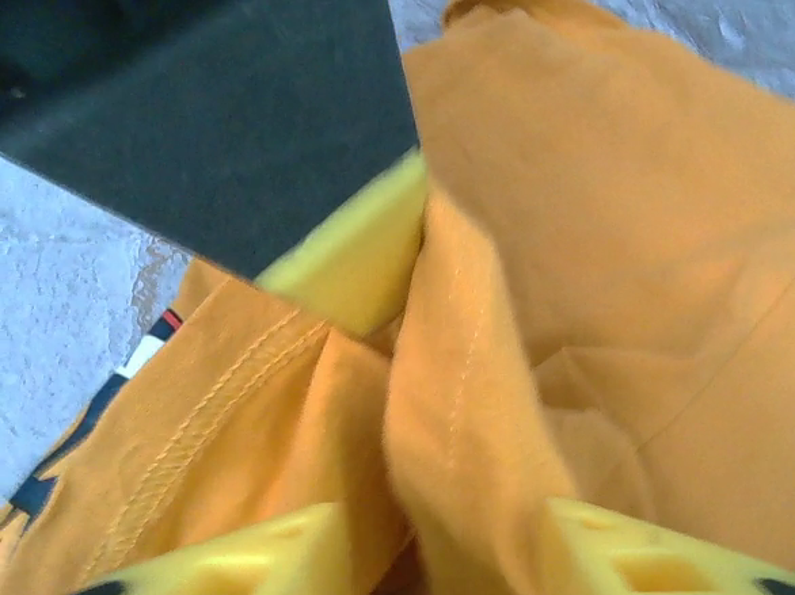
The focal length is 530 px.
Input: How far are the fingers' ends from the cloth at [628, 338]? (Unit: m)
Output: about 0.161 m
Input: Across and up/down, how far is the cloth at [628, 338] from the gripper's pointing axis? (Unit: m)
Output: right by 0.083 m, down by 0.030 m
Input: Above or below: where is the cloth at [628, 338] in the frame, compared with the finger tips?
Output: above
